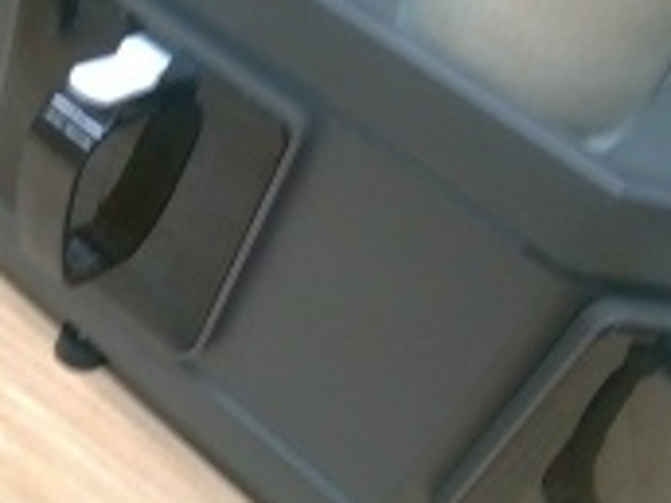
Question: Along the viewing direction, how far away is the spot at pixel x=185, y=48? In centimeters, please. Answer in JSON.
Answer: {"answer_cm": 13}

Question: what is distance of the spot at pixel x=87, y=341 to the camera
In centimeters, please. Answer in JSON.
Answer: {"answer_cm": 17}

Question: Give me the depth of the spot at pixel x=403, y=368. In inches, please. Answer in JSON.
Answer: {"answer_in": 5}

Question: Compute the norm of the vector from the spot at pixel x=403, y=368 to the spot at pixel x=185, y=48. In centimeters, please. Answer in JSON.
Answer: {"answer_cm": 6}

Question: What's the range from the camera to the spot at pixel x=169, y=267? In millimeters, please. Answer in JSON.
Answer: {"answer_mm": 144}

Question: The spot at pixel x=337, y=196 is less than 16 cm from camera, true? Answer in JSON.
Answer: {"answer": true}

